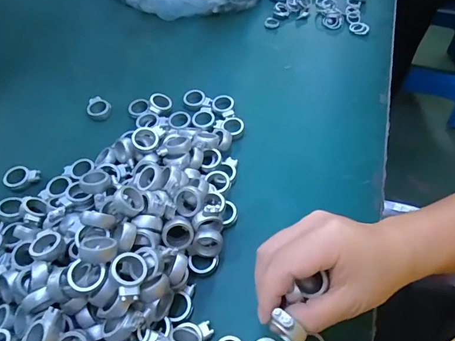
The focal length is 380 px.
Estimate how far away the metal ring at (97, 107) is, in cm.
44.5
